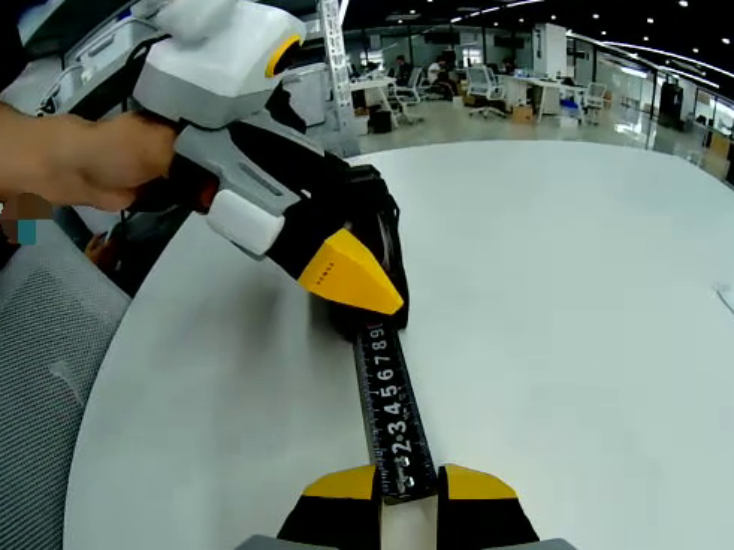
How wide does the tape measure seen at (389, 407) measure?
2.2 centimeters

